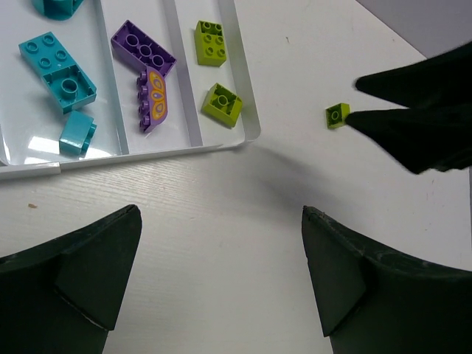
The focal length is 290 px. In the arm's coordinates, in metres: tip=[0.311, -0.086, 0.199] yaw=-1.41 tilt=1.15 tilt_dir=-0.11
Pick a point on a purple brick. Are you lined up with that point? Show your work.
Purple brick: pixel (136, 49)
Spot straight below the gripper: (135, 223)
Gap right in the image ≈ -0.017 m
Gap up in the image ≈ 0.186 m
Image right, in the arm's axes = (cos(yaw), sin(yaw)) = (cos(-1.41), sin(-1.41)) = (0.160, -0.987)
Image up, in the arm's axes = (-sin(yaw), cos(yaw)) = (0.987, 0.160)
Move = gap right × image right + gap up × image up = -0.017 × (0.160, -0.987) + 0.186 × (0.987, 0.160) = (0.181, 0.047) m
Goal = tip + move = (0.311, -0.086) + (0.181, 0.047) = (0.492, -0.039) m
Length of the move = √(0.181² + 0.047²) = 0.187 m
Lined up (within 0.02 m)? 0.187 ≥ 0.02, so no
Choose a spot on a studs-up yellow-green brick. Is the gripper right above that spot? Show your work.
Studs-up yellow-green brick: pixel (209, 33)
Spot straight below the gripper: (135, 223)
Gap right in the image ≈ 0.067 m
Gap up in the image ≈ 0.236 m
Image right, in the arm's axes = (cos(yaw), sin(yaw)) = (cos(-1.41), sin(-1.41)) = (0.160, -0.987)
Image up, in the arm's axes = (-sin(yaw), cos(yaw)) = (0.987, 0.160)
Move = gap right × image right + gap up × image up = 0.067 × (0.160, -0.987) + 0.236 × (0.987, 0.160) = (0.244, -0.028) m
Goal = tip + move = (0.311, -0.086) + (0.244, -0.028) = (0.555, -0.114) m
Length of the move = √(0.244² + (-0.028)²) = 0.246 m
Lined up (within 0.02 m)? 0.246 ≥ 0.02, so no
